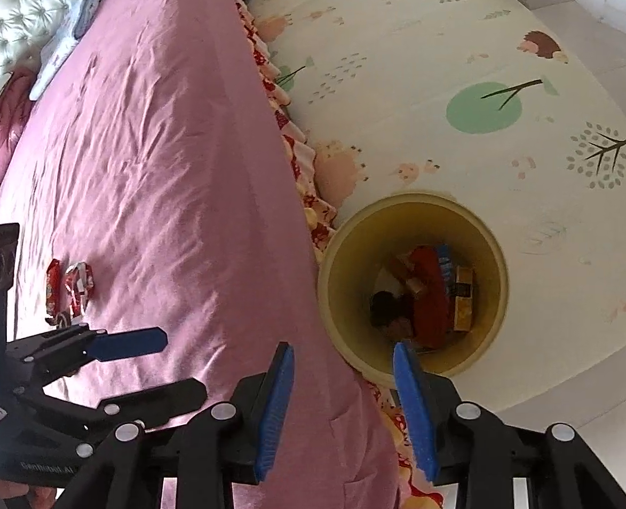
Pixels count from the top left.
the surface at (x=194, y=344) camera depth (metres) = 0.28
the bed at pixel (x=157, y=149) camera depth (metres) = 0.36
the surface at (x=429, y=122) camera depth (metres) = 0.75
the surface at (x=292, y=222) camera depth (metres) = 0.47
the surface at (x=456, y=111) camera depth (metres) = 0.72
